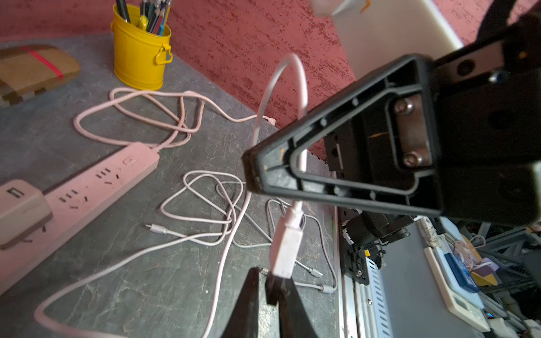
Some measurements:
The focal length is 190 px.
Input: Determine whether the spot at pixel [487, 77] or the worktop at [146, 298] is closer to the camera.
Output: The spot at pixel [487, 77] is in front.
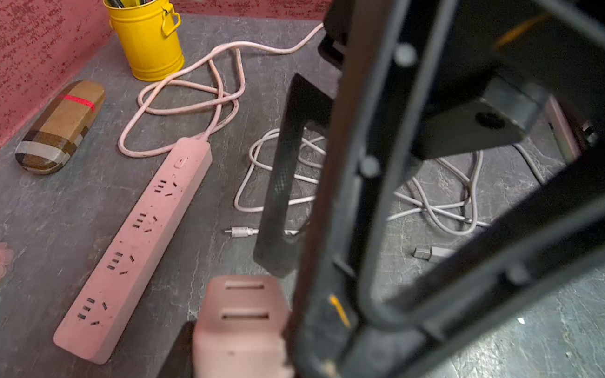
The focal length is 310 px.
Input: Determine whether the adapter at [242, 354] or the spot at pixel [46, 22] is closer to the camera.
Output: The adapter at [242, 354] is in front.
